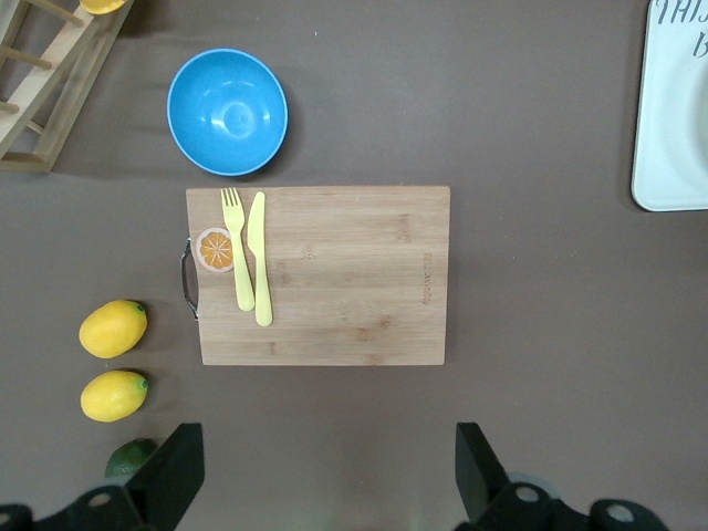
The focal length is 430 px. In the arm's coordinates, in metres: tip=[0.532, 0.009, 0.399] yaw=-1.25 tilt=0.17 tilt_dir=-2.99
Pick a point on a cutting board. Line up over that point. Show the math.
Cutting board: pixel (357, 253)
Where the gripper would land: (357, 242)
Offset right in the picture ~ 0.000 m
Offset up in the picture ~ -0.015 m
Picture right, in the arm's axes = (cos(yaw), sin(yaw)) = (cos(-1.25), sin(-1.25)) = (0.315, -0.949)
Picture up, in the arm's axes = (-sin(yaw), cos(yaw)) = (0.949, 0.315)
Move = offset right * picture right + offset up * picture up = 0.000 * (0.315, -0.949) + (-0.015) * (0.949, 0.315) = (-0.014, -0.005) m
New position = tip + move = (0.532, 0.009) + (-0.014, -0.005) = (0.518, 0.004) m
Length of the move = sqrt((-0.014)**2 + (-0.005)**2) = 0.015 m
Lined up before moving (within 0.02 m)? 0.015 < 0.02, so yes
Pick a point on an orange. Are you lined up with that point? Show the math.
Orange: pixel (215, 254)
Where the gripper would land: (357, 242)
Offset right in the picture ~ -0.181 m
Offset up in the picture ~ -0.013 m
Picture right, in the arm's axes = (cos(yaw), sin(yaw)) = (cos(-1.25), sin(-1.25)) = (0.315, -0.949)
Picture up, in the arm's axes = (-sin(yaw), cos(yaw)) = (0.949, 0.315)
Move = offset right * picture right + offset up * picture up = -0.181 * (0.315, -0.949) + (-0.013) * (0.949, 0.315) = (-0.069, 0.168) m
New position = tip + move = (0.532, 0.009) + (-0.069, 0.168) = (0.463, 0.177) m
Length of the move = sqrt((-0.069)**2 + 0.168**2) = 0.182 m
Lined up (within 0.02 m)? 0.182 >= 0.02, so no
